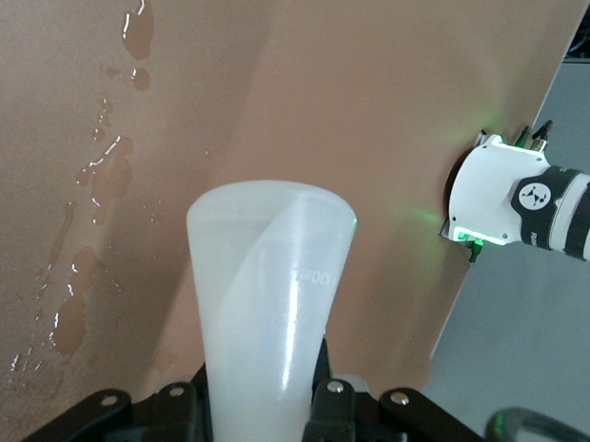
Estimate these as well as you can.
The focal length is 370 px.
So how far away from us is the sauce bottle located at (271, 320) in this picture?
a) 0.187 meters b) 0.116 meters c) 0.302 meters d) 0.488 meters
b)
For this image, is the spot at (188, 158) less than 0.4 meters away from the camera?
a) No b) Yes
b)
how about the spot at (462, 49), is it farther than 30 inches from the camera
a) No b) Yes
a)
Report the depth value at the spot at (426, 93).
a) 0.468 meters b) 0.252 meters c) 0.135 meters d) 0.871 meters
a)
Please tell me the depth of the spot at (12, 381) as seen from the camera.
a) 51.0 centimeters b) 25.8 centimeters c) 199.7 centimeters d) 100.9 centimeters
b)
